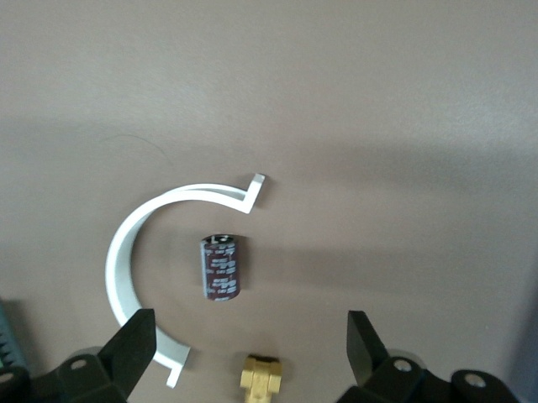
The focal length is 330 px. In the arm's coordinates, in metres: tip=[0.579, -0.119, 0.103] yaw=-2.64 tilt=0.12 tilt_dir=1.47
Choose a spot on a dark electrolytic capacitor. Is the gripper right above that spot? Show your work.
Dark electrolytic capacitor: pixel (219, 248)
Going straight down, the gripper lands at: (268, 255)
Error right in the picture ≈ -0.034 m
Error up in the picture ≈ 0.014 m
Picture right, in the arm's axes = (cos(yaw), sin(yaw)) = (cos(-2.64), sin(-2.64)) = (-0.877, -0.481)
Picture up, in the arm's axes = (-sin(yaw), cos(yaw)) = (0.481, -0.877)
Move = error right × picture right + error up × picture up = -0.034 × (-0.877, -0.481) + 0.014 × (0.481, -0.877) = (0.037, 0.004) m
Goal = tip + move = (0.579, -0.119) + (0.037, 0.004) = (0.616, -0.115) m
Distance to move = √(0.037² + 0.004²) = 0.037 m
Lined up (within 0.02 m)? 0.037 ≥ 0.02, so no
